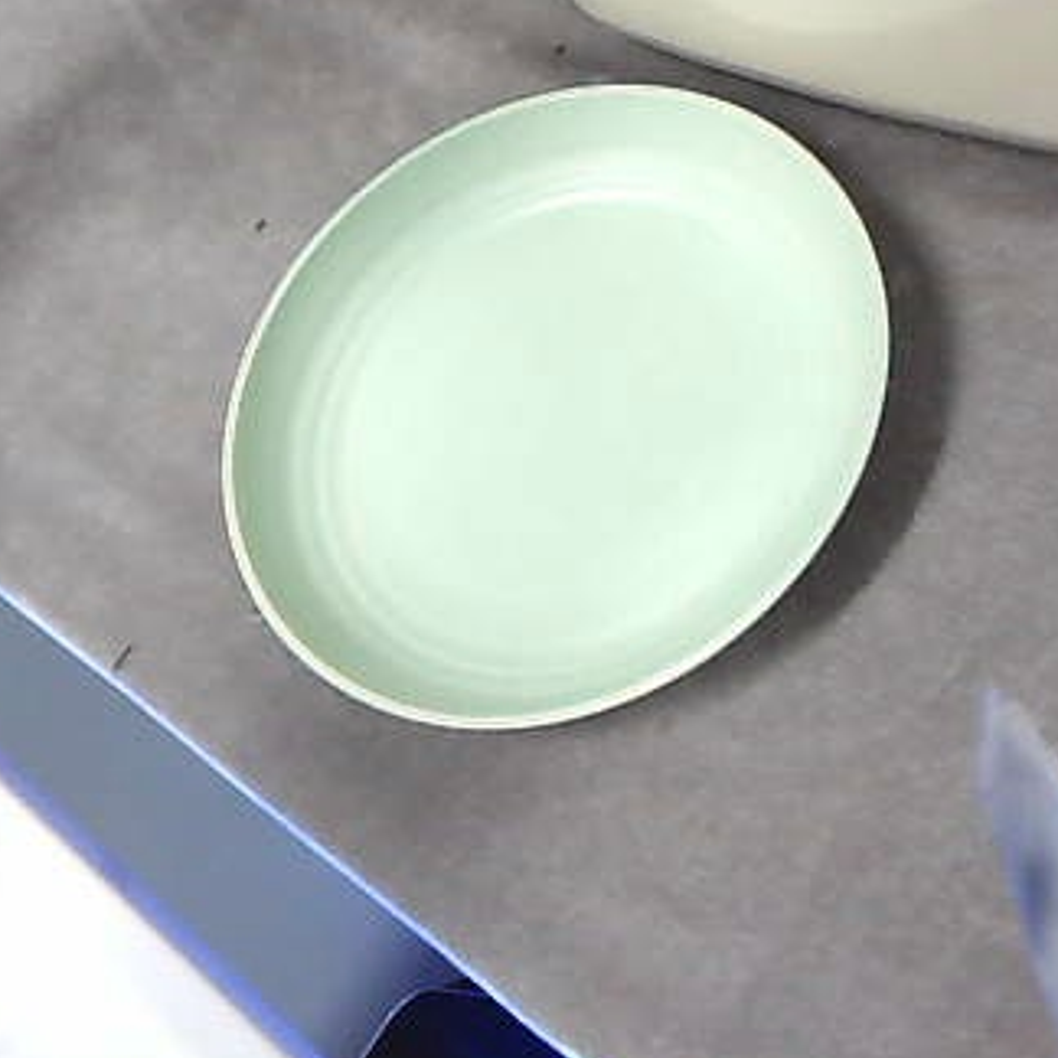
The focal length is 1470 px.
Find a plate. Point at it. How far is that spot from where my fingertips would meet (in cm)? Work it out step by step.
Where the fingertips would meet: at (495, 759), depth: about 13.4 cm
Plate: at (553, 396), depth: about 43.0 cm
Forward = object depth - fingertip depth = 43.0 - 13.4 = 29.6 cm
Right of the fingertips: about 1.7 cm
Down from the fingertips: about -4.9 cm
Total distance = sqrt(forward^2 + right^2 + down^2) = sqrt(29.6^2 + 1.7^2 + (-4.9)^2) = 30.1 cm
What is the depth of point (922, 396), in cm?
38.9
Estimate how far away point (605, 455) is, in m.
0.415
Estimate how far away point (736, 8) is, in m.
0.404
